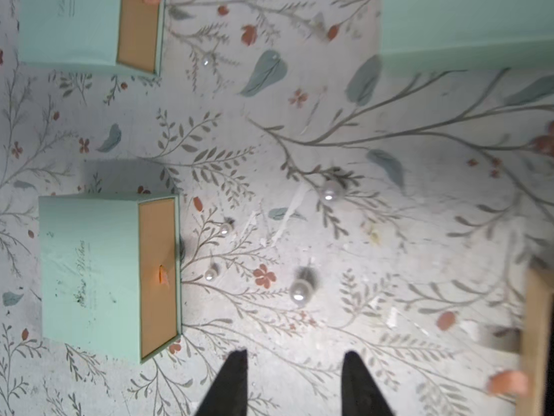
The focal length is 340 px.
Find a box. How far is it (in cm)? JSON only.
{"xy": [110, 263], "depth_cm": 20.5}
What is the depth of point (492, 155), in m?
0.160
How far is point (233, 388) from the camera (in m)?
0.078
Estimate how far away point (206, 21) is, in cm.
21.6
